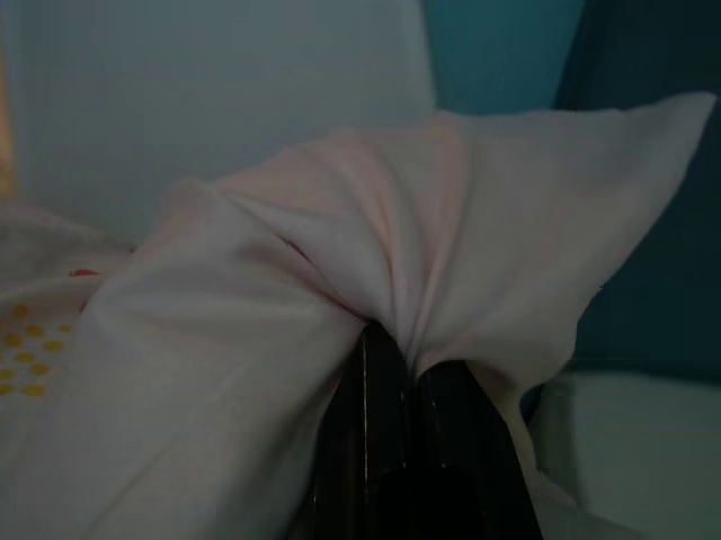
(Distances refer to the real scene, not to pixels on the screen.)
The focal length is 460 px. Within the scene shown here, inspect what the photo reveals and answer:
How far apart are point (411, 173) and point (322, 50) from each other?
0.295 metres

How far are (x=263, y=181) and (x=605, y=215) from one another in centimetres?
8.5

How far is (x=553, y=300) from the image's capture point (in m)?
0.096

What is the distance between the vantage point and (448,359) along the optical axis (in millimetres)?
88

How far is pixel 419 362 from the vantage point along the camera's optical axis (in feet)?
0.292

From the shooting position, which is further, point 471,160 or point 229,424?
point 471,160

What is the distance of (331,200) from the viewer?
0.109m

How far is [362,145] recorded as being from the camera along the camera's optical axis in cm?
12.1

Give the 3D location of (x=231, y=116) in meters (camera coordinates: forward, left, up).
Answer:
(0.380, 0.108, 0.124)

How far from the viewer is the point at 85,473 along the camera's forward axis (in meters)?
0.075

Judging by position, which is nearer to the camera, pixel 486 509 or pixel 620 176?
pixel 486 509

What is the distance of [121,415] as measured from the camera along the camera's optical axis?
0.259 ft

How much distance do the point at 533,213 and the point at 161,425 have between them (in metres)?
0.091

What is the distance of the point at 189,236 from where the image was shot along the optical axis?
103 millimetres

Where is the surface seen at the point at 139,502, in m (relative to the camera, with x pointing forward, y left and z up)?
(0.070, 0.034, -0.036)

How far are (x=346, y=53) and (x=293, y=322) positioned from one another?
328mm

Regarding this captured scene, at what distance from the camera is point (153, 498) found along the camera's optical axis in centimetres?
6.9

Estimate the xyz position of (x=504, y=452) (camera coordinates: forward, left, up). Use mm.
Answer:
(71, -22, -30)

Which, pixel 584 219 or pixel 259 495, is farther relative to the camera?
pixel 584 219

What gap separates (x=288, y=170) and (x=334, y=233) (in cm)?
3.2
